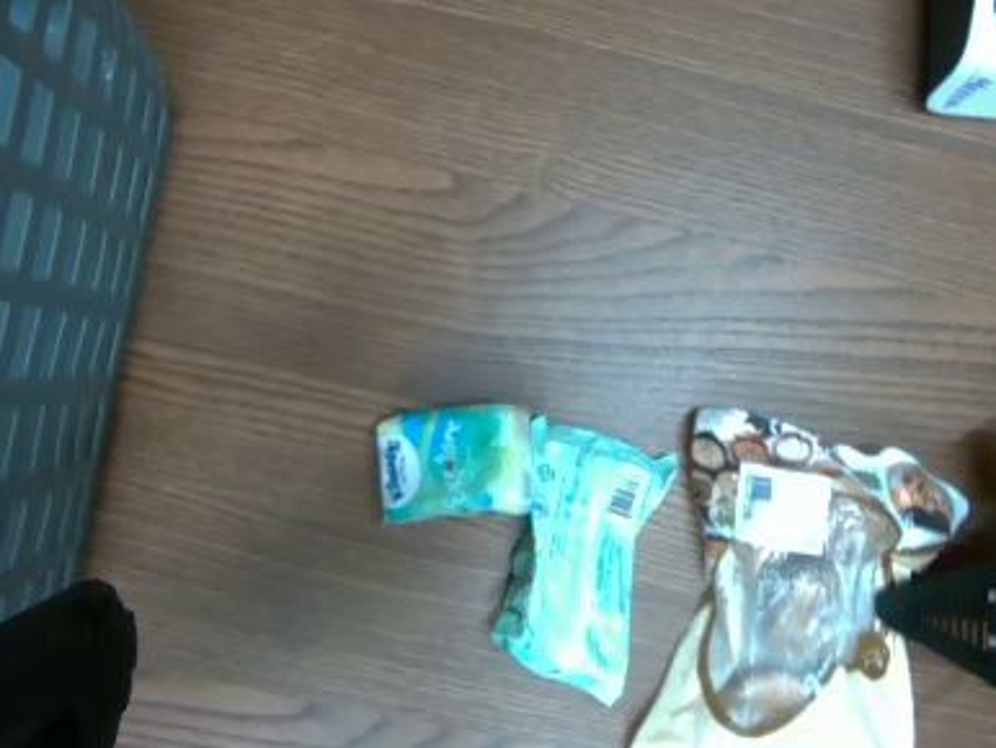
Q: open gripper how much for the white label @ x=785, y=499? Measure in m.
A: 0.046
